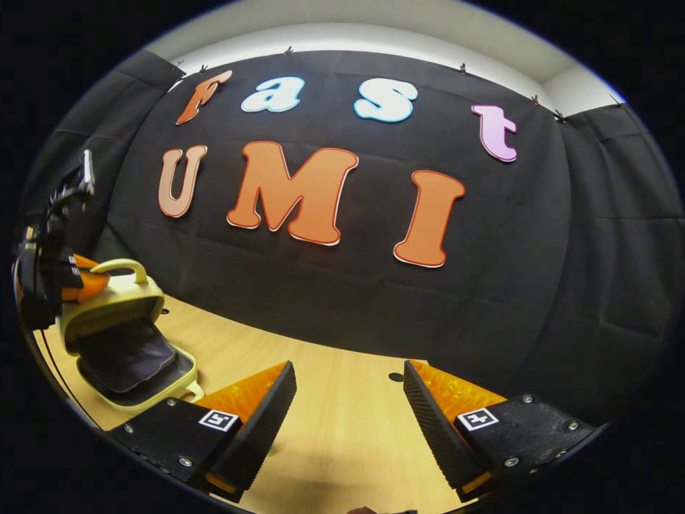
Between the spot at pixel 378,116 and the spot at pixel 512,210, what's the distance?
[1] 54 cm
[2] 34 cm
1
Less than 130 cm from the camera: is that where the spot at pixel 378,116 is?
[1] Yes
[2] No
1
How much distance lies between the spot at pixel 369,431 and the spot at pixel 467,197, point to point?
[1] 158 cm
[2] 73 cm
2
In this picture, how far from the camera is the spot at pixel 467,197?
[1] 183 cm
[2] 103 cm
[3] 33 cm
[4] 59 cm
4
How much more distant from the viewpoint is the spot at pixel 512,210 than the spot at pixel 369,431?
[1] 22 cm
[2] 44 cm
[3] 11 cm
1
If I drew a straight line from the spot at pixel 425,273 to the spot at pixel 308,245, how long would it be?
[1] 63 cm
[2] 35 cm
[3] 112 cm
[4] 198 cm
2
